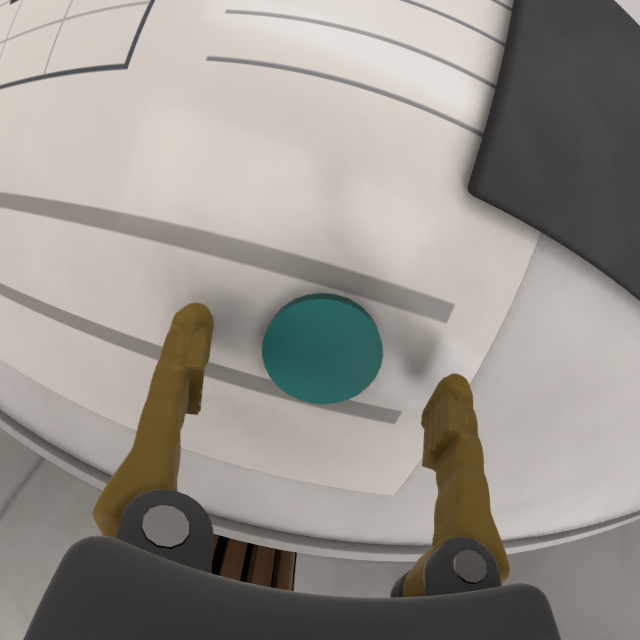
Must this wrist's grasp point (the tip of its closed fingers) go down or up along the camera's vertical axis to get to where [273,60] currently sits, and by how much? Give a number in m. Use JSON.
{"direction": "up", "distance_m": 0.128}

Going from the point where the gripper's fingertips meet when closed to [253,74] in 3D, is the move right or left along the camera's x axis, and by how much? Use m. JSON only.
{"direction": "left", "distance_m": 0.030}

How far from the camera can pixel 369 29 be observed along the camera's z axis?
0.090 meters

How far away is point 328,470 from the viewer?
18.5 cm

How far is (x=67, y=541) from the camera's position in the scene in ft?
3.589

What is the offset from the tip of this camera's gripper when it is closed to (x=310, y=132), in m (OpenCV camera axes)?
(-0.006, -0.097, -0.023)

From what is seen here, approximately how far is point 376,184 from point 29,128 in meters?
0.203

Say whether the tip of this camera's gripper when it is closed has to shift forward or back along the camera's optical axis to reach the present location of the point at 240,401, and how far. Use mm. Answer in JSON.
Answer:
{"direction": "forward", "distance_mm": 30}

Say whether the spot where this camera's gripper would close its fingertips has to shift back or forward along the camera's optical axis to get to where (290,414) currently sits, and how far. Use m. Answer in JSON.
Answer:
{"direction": "forward", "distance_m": 0.033}

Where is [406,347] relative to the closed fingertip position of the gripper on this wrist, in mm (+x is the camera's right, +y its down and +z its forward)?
(40, -7, 14)

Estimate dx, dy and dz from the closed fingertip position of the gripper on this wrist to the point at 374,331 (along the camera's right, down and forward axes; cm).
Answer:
(2.1, -1.6, 0.2)

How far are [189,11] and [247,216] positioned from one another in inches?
4.34

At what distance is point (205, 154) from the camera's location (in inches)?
4.51

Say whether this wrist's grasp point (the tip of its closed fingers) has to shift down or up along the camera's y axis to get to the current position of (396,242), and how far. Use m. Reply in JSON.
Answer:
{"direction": "up", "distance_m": 0.054}

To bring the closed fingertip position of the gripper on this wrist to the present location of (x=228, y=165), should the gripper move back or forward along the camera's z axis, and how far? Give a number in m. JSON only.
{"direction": "back", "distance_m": 0.018}

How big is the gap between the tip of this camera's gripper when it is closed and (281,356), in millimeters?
22

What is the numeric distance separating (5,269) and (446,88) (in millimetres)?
281

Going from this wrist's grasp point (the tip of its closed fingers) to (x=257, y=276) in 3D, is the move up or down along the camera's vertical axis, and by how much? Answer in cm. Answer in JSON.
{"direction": "up", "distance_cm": 4.0}

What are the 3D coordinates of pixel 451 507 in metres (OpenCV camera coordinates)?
(0.038, 0.055, 0.074)

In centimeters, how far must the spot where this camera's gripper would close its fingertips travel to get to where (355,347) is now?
1.7
